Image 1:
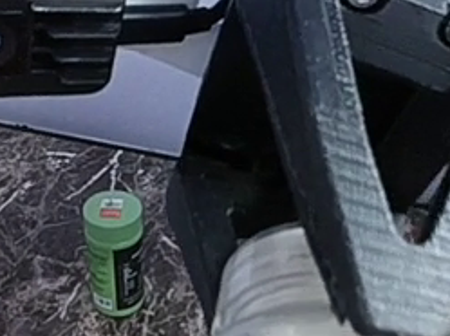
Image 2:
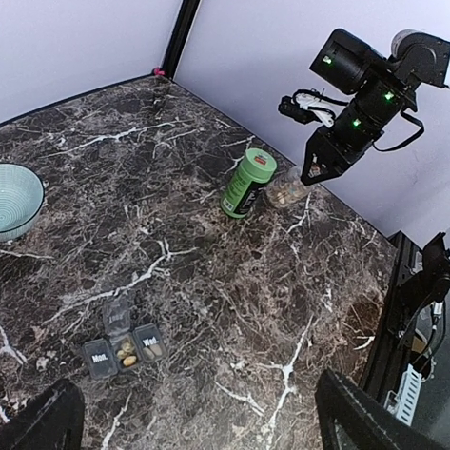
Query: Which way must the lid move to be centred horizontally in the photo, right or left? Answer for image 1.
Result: right
